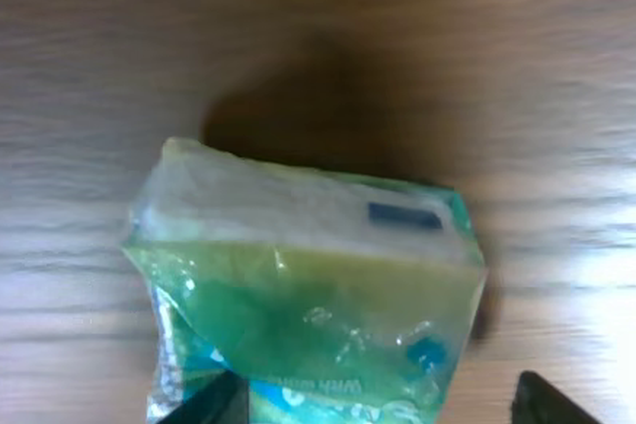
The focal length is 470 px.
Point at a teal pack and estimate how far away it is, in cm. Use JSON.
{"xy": [312, 267], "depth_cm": 7.7}
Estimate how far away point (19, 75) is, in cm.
8.0
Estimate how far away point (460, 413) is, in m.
0.116
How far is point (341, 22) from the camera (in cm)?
7.3
